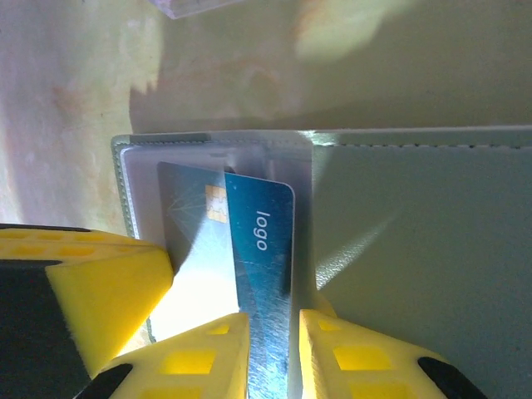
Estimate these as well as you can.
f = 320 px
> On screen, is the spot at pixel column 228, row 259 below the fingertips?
No.
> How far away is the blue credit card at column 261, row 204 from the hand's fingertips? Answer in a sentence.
The gap from the gripper tips to the blue credit card at column 261, row 204 is around 3.6 cm.
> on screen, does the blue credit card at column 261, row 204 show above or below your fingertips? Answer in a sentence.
The blue credit card at column 261, row 204 appears above the fingertips in the shot.
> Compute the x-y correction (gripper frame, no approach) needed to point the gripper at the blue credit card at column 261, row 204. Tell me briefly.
Go 0.4 cm left and 3.5 cm up.
